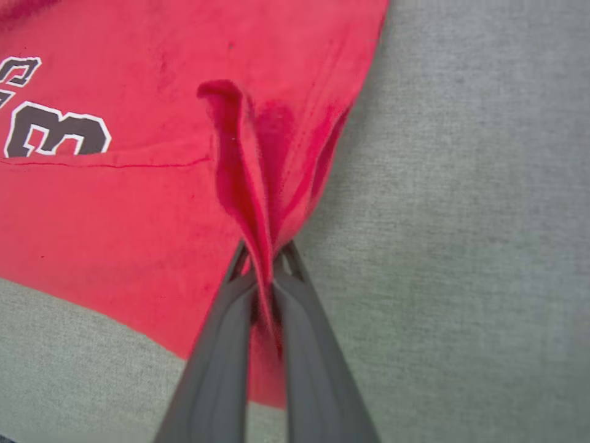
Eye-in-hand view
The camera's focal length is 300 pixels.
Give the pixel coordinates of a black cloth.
This photo doesn't show any black cloth.
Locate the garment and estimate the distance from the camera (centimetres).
(117, 202), 15.4 cm
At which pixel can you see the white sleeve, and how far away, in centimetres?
The camera can't see the white sleeve from here.
